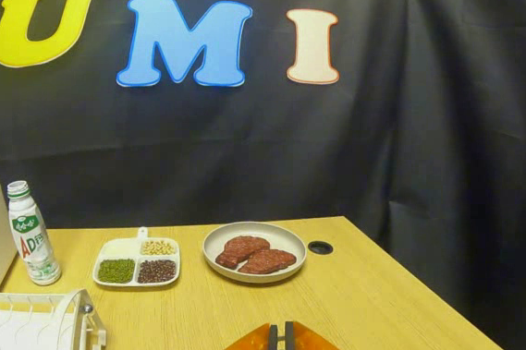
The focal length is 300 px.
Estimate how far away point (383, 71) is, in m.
0.895
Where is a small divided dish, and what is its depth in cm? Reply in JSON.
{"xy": [149, 248], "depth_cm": 54.6}
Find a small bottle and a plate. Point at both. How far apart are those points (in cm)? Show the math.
Small bottle: at (30, 232), depth ≈ 33.5 cm
Plate: at (284, 241), depth ≈ 64.5 cm
Gap across the image ≈ 38.5 cm
Depth gap = 64.5 - 33.5 = 31.0 cm
Total distance = sqrt(gap across the image^2 + depth gap^2) = sqrt(38.5^2 + 31.0^2) = 49.4 cm
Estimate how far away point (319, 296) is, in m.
0.498
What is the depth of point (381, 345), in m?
0.378
